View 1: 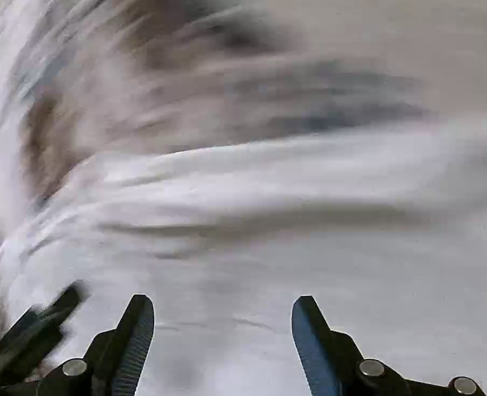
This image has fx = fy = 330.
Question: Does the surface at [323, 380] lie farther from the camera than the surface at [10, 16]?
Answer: No.

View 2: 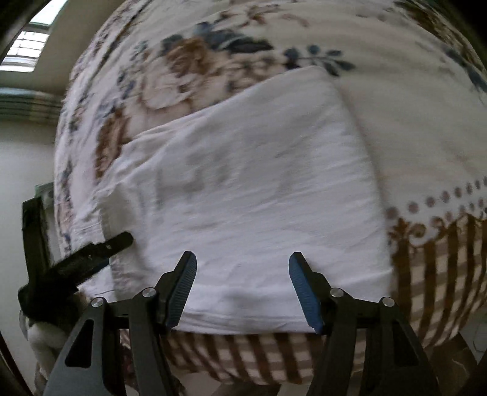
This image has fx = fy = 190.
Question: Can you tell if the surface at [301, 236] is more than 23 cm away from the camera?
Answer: No.

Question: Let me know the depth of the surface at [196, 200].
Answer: From where the picture was taken, the surface at [196, 200] is about 17.1 cm away.

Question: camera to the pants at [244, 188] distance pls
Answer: Looking through the camera, the pants at [244, 188] are about 15.2 cm away.

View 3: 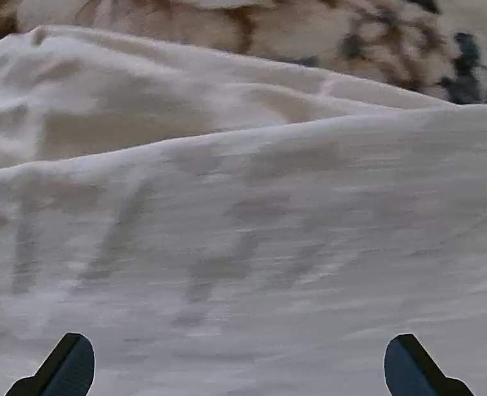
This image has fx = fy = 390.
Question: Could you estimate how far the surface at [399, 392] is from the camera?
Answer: The distance between the lens and the surface at [399, 392] is 9.4 cm.

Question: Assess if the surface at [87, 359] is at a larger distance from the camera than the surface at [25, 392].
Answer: Yes.

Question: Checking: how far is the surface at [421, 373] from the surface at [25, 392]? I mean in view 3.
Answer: From the surface at [421, 373] to the surface at [25, 392] it is 9.7 cm.

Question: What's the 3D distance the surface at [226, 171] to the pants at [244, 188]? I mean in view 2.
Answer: The pants at [244, 188] lie at a distance from the surface at [226, 171] of about 2.1 cm.

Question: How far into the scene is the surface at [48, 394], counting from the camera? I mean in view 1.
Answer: The camera is separated from the surface at [48, 394] by 5.6 cm.

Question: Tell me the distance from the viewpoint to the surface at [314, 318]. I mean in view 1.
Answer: The surface at [314, 318] sits 9.5 cm from the camera.

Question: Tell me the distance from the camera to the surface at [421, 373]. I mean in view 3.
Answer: The estimated depth of the surface at [421, 373] from the camera is 8.5 cm.

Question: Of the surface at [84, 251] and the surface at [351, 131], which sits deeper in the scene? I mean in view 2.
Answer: Of the surface at [84, 251] and the surface at [351, 131], the one sitting further away is the surface at [84, 251].

